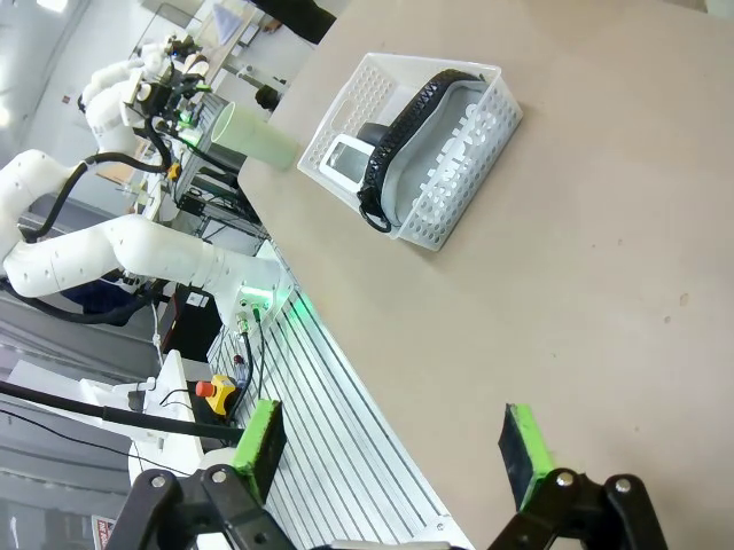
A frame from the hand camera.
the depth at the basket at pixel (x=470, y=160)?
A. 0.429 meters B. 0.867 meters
A.
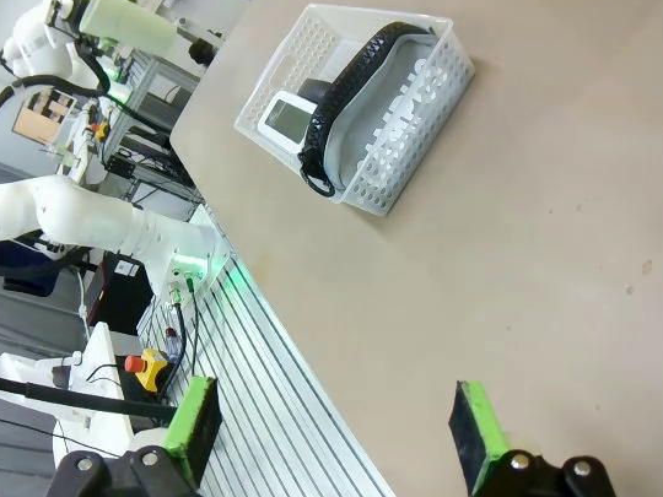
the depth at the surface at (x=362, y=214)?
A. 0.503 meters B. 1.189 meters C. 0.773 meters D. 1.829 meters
A.
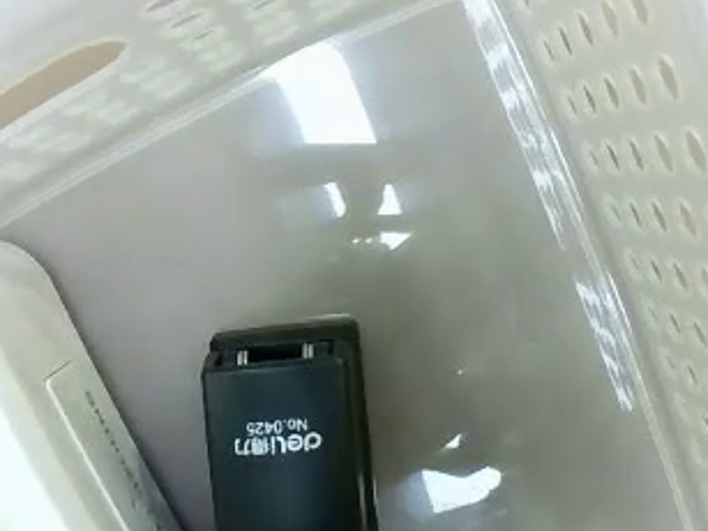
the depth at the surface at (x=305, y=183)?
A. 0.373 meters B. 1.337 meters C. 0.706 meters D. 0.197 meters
D.
